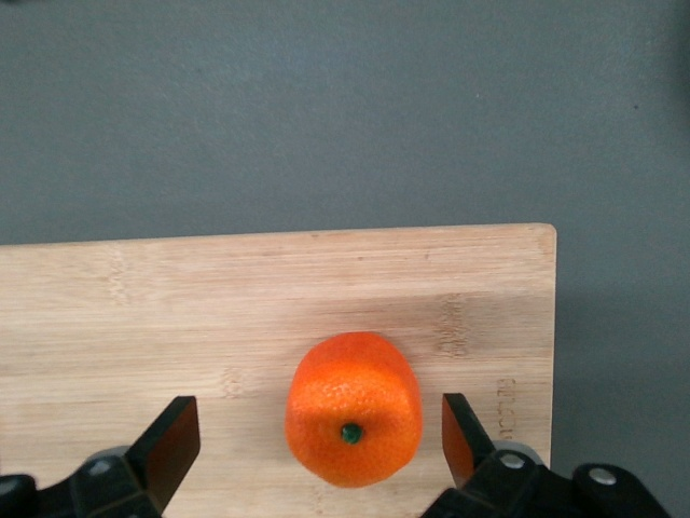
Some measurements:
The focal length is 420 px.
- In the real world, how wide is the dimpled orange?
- 6.2 centimeters.
